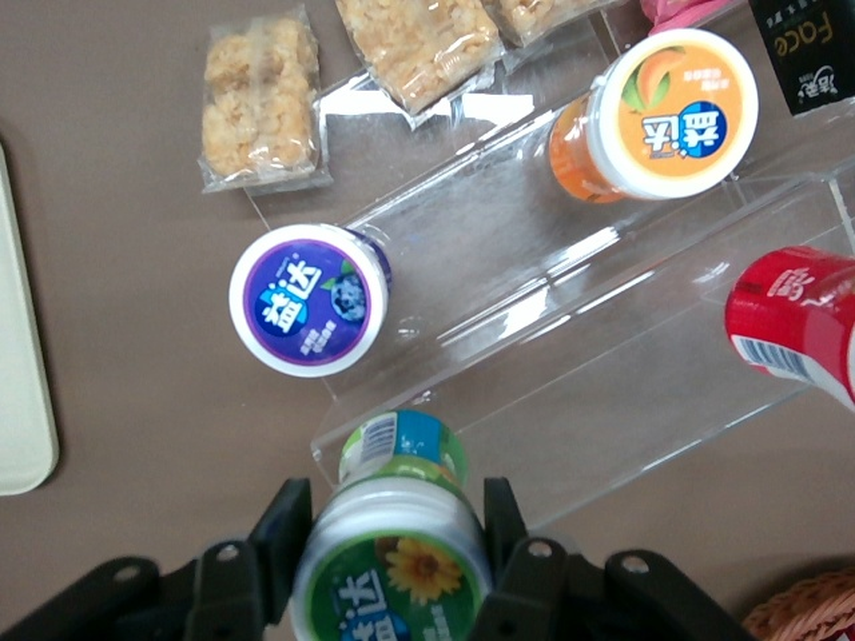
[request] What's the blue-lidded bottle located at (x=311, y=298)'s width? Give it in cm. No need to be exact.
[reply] Approximately 6 centimeters
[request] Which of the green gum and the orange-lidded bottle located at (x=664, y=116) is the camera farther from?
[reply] The orange-lidded bottle
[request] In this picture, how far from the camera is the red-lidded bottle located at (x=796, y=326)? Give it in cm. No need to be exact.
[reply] Approximately 16 centimeters
